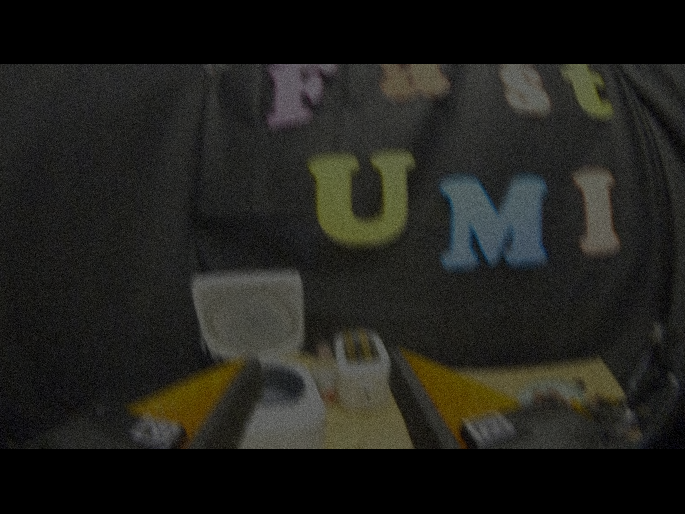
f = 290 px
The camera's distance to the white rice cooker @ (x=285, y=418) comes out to 44.3 centimetres.
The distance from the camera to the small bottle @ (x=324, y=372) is 67.8 centimetres.
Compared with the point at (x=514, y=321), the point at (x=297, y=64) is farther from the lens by 15.2 centimetres.
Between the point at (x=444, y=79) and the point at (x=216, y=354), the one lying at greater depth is the point at (x=444, y=79).
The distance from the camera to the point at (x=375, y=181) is 90.5 centimetres.
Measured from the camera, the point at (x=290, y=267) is 101.0 centimetres away.
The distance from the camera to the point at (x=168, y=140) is 92.4 centimetres.
